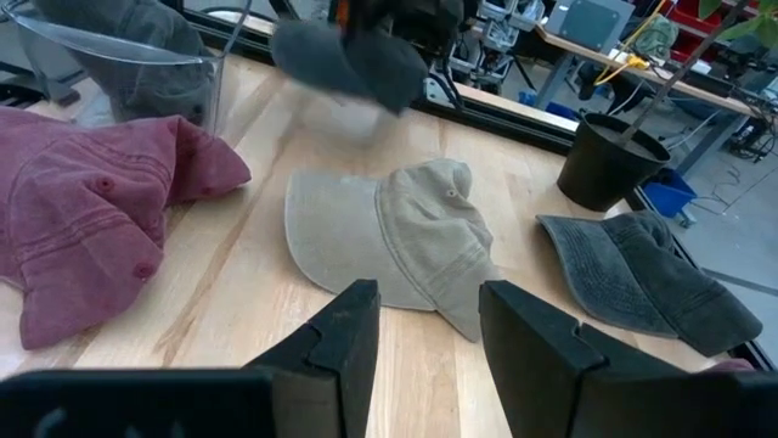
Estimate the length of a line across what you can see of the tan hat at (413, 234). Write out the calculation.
Actual size: about 17.4 cm
Endpoints: (285, 192), (492, 260)
Size in the image = sqrt((492 - 285)^2 + (260 - 192)^2) = 218 px
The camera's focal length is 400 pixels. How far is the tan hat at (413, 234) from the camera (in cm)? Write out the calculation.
Depth = focal length * actual size / size in the image = 400 * 17.4 / 218 = 31.9 cm
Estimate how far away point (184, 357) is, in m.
0.240
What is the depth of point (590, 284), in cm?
37.7
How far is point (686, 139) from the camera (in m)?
2.747
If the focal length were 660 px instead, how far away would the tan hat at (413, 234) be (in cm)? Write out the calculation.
Depth = focal length * actual size / size in the image = 660 * 17.4 / 218 = 52.7 cm
